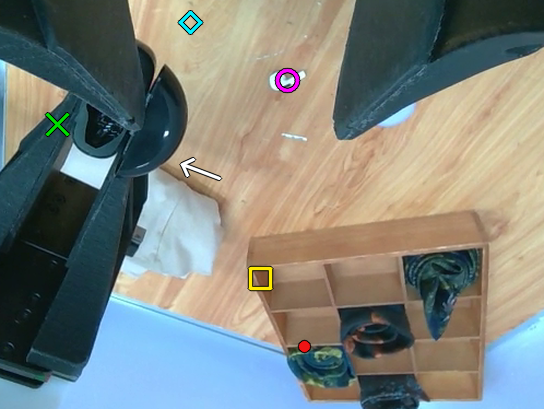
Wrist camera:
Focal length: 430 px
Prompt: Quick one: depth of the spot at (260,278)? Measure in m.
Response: approx. 0.533 m

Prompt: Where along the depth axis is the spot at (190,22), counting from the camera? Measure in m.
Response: approx. 0.361 m

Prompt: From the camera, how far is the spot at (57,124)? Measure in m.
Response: approx. 0.164 m

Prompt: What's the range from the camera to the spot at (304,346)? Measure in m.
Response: approx. 0.610 m

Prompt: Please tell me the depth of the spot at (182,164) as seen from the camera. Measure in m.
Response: approx. 0.470 m

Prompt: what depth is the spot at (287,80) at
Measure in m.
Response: approx. 0.385 m

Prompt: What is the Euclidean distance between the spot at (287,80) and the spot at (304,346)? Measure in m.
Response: approx. 0.384 m

